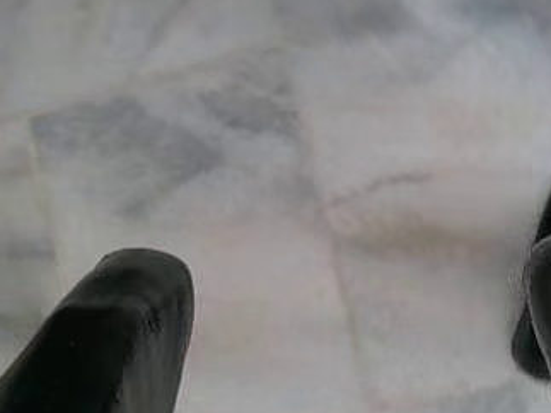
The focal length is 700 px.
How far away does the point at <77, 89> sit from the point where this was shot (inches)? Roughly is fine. That's 27 in.
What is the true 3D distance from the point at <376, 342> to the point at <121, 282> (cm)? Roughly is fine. About 57 cm.
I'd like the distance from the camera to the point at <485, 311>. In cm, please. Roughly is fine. The camera is 61 cm from the point at <485, 311>.
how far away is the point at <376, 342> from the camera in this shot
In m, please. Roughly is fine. 0.63 m or so.
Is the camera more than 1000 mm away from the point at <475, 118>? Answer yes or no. No.
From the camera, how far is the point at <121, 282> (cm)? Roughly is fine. Around 8 cm.
